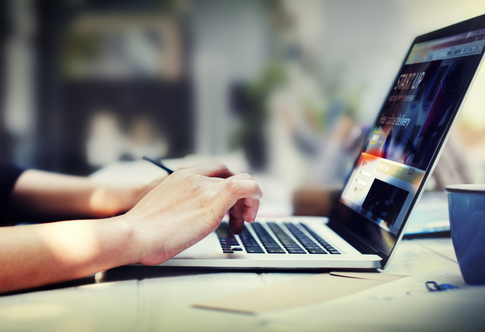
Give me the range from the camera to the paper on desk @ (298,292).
approximately 40.2 centimeters
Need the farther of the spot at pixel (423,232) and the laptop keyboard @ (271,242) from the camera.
the spot at pixel (423,232)
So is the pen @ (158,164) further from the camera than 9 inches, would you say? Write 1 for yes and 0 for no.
1
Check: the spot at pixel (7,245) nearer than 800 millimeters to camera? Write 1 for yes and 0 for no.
1
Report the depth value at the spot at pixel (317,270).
approximately 45.7 centimeters
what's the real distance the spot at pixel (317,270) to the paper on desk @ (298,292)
approximately 6.0 centimeters
